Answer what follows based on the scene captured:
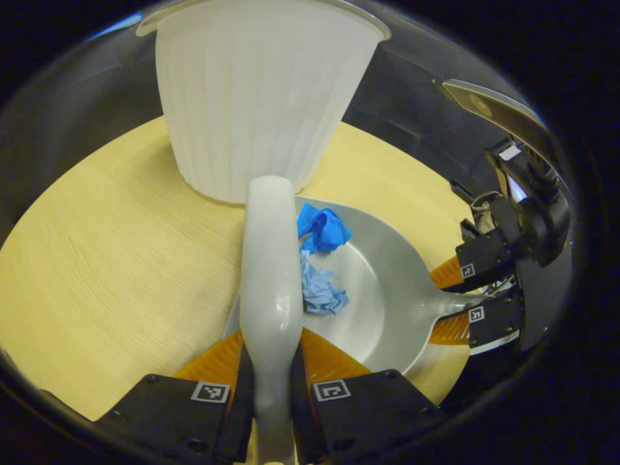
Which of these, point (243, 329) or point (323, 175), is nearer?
point (243, 329)

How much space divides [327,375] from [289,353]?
0.028 m

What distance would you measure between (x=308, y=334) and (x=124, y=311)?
0.656ft

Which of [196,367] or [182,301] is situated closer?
[196,367]

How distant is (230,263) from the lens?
21.8cm

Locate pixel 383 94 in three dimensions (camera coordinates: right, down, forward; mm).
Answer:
(384, -710, 710)

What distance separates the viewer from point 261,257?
119 millimetres

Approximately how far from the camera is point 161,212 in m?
0.223

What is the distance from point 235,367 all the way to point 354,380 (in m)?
0.061

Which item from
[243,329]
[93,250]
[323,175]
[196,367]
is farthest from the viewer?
[323,175]

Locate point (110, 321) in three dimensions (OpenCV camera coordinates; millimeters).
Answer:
(-212, 115, 125)

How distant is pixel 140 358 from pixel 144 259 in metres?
0.135

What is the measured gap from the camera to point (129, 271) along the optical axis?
0.168 m

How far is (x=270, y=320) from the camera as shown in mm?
100

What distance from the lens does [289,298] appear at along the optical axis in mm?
109

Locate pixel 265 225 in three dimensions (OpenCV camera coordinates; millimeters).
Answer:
(-28, -5, 129)

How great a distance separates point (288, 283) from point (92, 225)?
302 mm

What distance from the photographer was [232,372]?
2.97 inches

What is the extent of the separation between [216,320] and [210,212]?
154mm

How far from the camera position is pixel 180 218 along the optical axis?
8.97 inches

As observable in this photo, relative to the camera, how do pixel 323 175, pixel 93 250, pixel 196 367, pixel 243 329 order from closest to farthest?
1. pixel 196 367
2. pixel 243 329
3. pixel 93 250
4. pixel 323 175

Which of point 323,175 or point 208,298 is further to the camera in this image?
point 323,175

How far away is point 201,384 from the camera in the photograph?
5.5 centimetres
